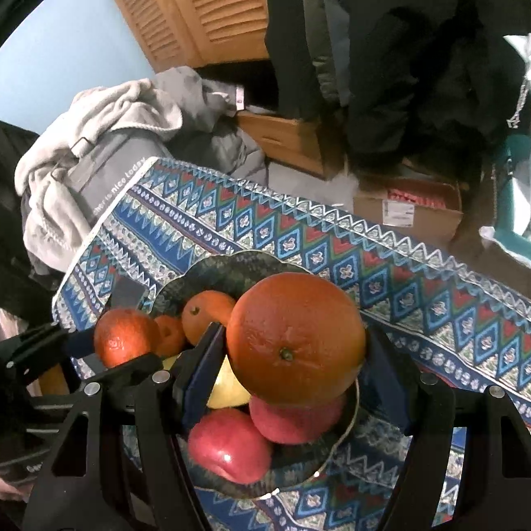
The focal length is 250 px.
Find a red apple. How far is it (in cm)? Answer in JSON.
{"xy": [283, 425], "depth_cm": 15.0}
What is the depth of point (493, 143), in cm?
29.6
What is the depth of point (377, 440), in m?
0.163
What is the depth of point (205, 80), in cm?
65.3
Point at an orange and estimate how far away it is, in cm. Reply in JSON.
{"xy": [295, 332], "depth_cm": 9.4}
